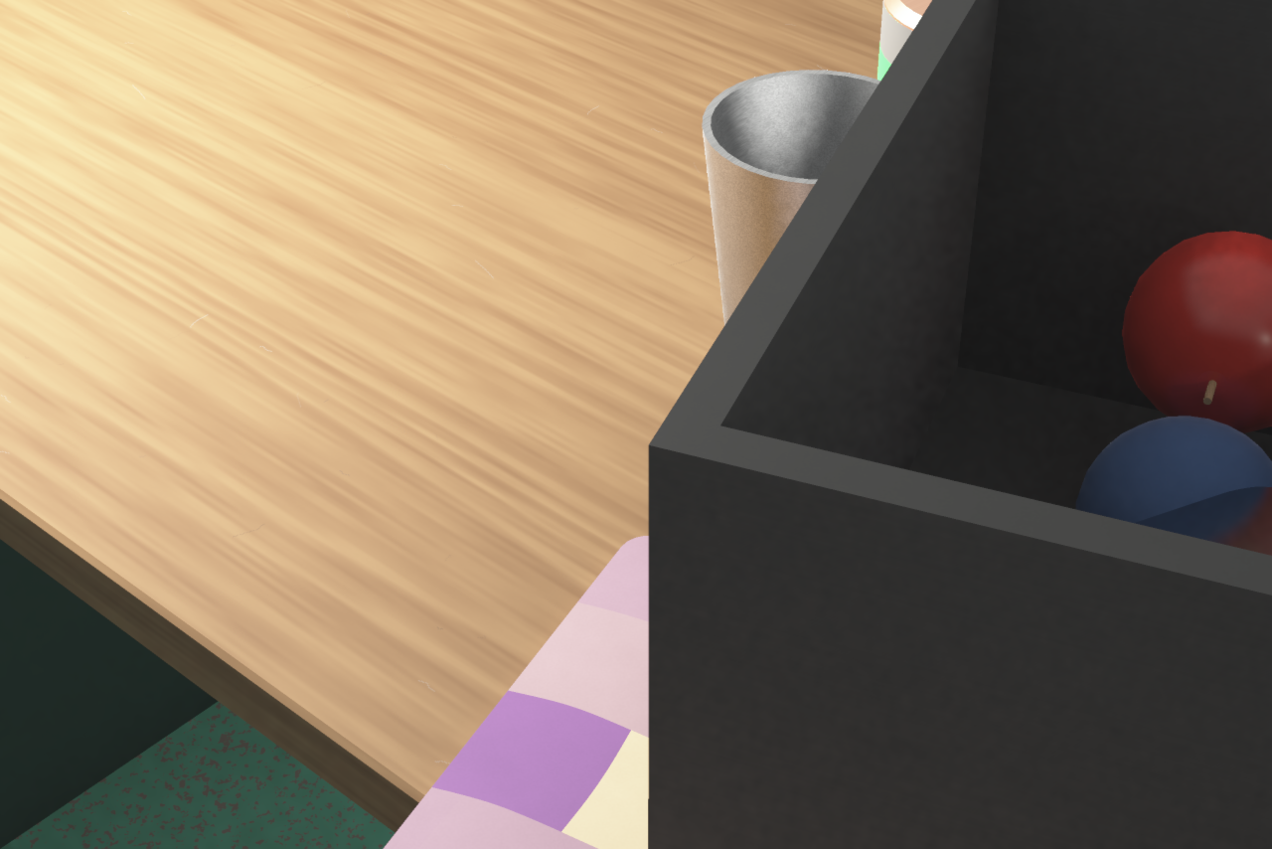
distance camera to the spot at (1122, 824): 47.7cm
Euclidean the spot at (1122, 824)–the spot at (1108, 504): 17.3cm
distance from camera to the spot at (714, 403): 47.7cm
straight-line distance the spot at (714, 403) to the spot at (899, 524): 5.5cm
the spot at (1240, 66) camera range: 66.5cm
closer: the spot at (304, 33) or the spot at (678, 387): the spot at (678, 387)
